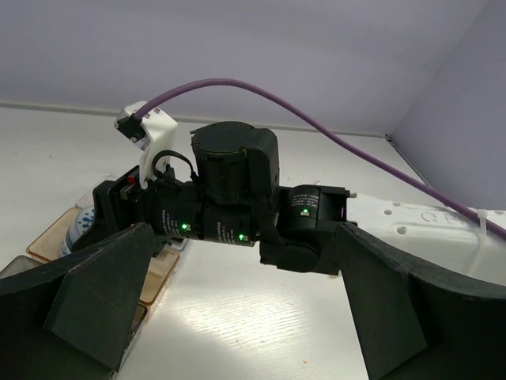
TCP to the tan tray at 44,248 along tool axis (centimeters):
9.8
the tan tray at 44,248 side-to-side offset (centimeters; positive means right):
-24.4
